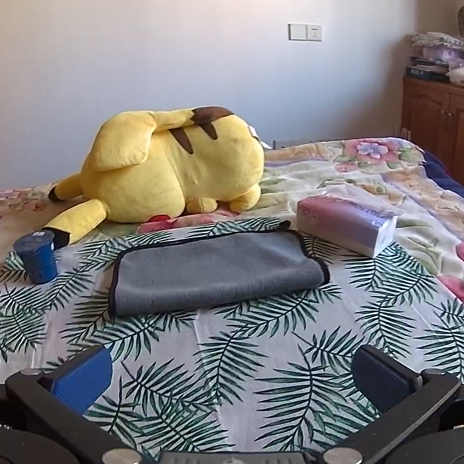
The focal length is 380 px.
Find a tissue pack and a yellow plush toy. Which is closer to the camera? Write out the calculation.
Tissue pack: pixel (347, 224), depth ≈ 57.5 cm
Yellow plush toy: pixel (171, 170), depth ≈ 72.5 cm
Comparison: 57.5 < 72.5
Closer to the camera: tissue pack
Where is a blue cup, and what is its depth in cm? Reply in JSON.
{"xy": [36, 257], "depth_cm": 50.6}
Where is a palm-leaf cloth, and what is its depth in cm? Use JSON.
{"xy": [231, 366], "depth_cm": 38.9}
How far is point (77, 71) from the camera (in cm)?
142.5
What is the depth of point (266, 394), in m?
0.35
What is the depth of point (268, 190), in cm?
86.9
